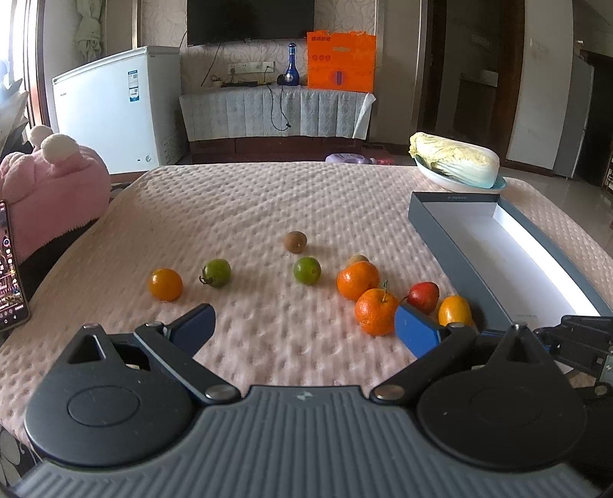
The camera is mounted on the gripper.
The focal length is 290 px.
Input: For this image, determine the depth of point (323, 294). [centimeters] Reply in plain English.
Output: The distance between the lens and point (323, 294) is 27 centimeters.
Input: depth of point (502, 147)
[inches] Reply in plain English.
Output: The camera is separated from point (502, 147) by 84 inches.
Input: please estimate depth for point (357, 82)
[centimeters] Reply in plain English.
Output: The depth of point (357, 82) is 152 centimeters.
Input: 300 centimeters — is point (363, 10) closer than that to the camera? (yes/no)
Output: yes
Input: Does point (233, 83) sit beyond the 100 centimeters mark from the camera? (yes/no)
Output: yes
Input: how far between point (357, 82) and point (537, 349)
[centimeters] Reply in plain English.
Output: The distance separating point (357, 82) and point (537, 349) is roughly 177 centimeters.
